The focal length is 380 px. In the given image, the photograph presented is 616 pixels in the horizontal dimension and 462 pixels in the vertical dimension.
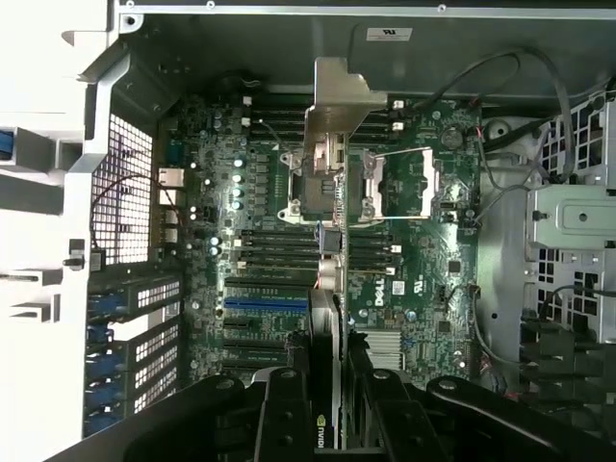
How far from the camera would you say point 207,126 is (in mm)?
377

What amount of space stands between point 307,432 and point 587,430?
0.31 meters

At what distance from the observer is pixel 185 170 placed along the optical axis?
1.159 feet

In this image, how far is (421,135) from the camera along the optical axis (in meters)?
0.37

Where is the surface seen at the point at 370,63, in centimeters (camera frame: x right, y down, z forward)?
(5.1, -14.1, 30.7)

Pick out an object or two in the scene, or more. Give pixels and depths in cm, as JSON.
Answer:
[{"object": "processor socket", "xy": [399, 184], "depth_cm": 36.7}, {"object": "motherboard", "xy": [404, 290], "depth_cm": 36.5}]

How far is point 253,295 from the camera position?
0.37 m

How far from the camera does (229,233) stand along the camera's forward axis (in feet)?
1.23

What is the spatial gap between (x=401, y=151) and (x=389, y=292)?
13.3 cm

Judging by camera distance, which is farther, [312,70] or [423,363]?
[423,363]

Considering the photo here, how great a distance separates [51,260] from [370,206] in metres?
0.34

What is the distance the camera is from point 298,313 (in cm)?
36.9

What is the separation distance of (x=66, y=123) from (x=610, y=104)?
504mm

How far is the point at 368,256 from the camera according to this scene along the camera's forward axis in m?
0.36

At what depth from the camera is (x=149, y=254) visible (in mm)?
339

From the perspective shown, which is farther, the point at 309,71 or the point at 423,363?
the point at 423,363

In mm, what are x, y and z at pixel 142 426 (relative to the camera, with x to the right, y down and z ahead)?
(-36, 42, 82)
